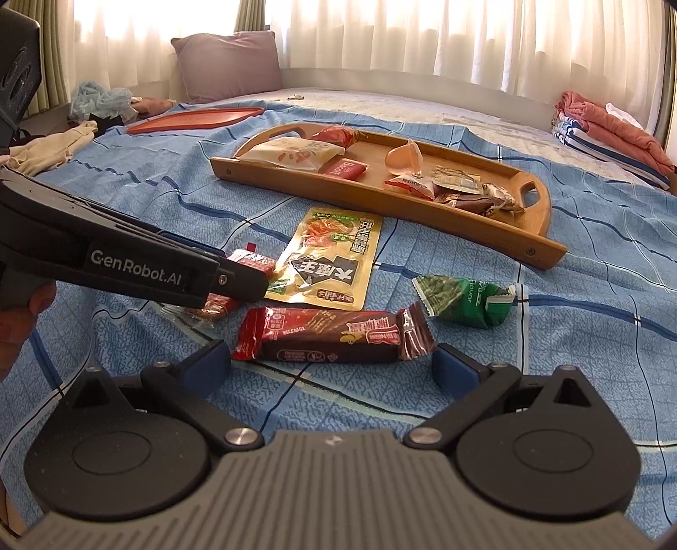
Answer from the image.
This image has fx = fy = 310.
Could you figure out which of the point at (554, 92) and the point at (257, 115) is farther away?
point at (554, 92)

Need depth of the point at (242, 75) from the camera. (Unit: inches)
53.4

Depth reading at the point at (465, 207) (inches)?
10.4

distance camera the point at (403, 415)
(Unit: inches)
4.8

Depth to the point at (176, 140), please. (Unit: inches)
20.7

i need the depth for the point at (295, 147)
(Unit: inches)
13.0

